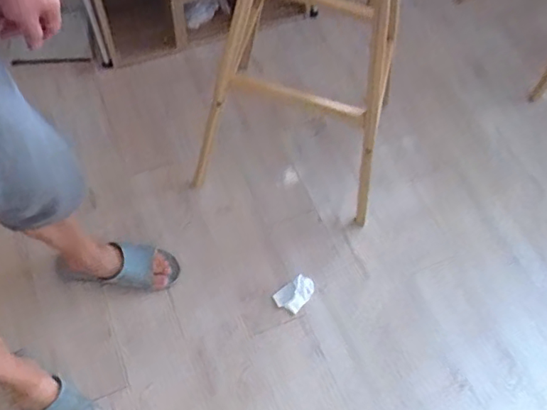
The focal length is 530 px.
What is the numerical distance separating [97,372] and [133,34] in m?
0.958

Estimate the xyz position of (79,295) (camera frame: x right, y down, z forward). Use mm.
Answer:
(-473, 221, 1287)

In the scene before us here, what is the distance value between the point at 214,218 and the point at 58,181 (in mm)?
610

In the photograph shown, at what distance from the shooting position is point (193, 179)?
1.452 m

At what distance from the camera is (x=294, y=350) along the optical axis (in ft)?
4.101

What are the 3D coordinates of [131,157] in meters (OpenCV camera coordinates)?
(-0.406, -0.135, 1.502)

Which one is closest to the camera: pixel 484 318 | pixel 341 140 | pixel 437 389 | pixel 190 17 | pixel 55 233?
pixel 55 233

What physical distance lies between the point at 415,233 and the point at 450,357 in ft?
1.154

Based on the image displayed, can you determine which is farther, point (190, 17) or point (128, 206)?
point (190, 17)

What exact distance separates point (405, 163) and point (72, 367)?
1.024 metres

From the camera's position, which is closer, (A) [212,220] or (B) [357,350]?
(B) [357,350]

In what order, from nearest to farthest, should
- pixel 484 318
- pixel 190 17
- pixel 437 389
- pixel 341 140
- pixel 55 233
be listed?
pixel 55 233
pixel 437 389
pixel 484 318
pixel 341 140
pixel 190 17

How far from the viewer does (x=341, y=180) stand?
1.487 meters

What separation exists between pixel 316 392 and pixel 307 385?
1.02 inches

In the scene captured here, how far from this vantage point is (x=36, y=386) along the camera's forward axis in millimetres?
1086

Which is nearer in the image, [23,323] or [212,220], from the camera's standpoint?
[23,323]

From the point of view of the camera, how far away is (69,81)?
1.594 metres

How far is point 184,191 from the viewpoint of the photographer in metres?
1.455

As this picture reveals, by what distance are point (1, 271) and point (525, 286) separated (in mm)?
1330

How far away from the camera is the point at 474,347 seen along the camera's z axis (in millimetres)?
1297

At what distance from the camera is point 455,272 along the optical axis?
1.408 metres

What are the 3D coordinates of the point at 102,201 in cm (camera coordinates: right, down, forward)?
(-45.6, -0.9, 140.5)

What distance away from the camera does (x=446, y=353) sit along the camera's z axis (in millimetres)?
1277
